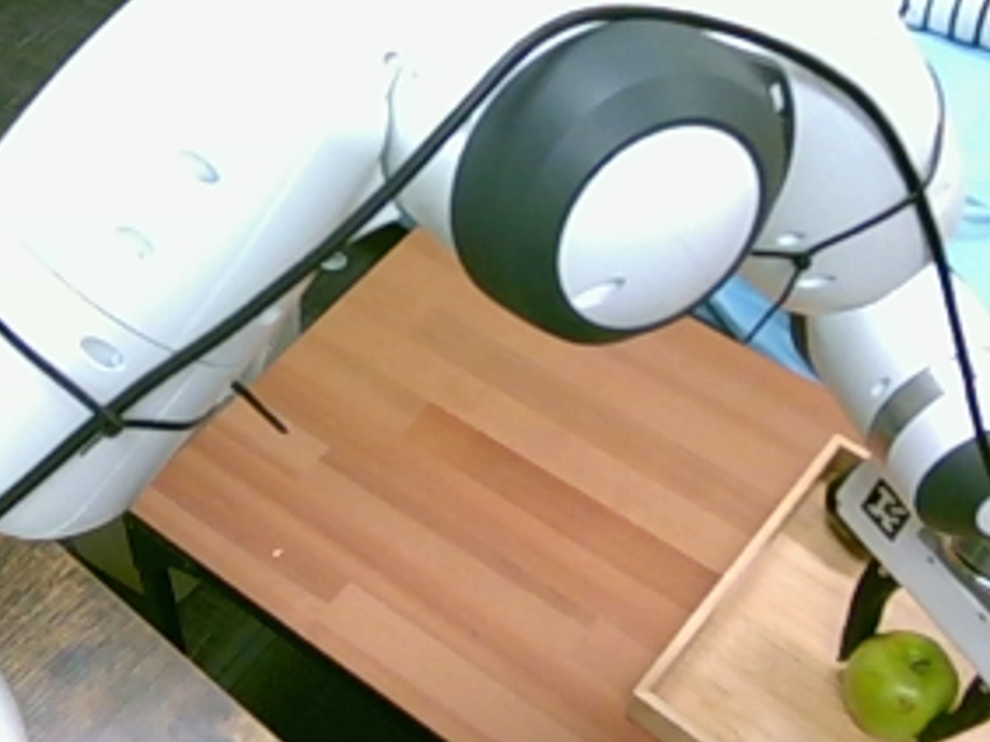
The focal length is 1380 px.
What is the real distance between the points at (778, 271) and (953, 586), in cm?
40.4
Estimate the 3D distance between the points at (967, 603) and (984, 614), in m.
0.01
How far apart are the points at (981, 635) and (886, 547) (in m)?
0.08
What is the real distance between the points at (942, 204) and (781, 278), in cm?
6.6
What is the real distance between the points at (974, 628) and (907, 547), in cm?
6.2
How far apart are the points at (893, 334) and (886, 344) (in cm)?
0.7
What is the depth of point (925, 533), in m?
0.86
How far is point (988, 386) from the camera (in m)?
0.70
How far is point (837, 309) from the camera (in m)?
0.57
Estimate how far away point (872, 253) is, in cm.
53.7
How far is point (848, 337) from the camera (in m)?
0.76
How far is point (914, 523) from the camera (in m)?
0.87
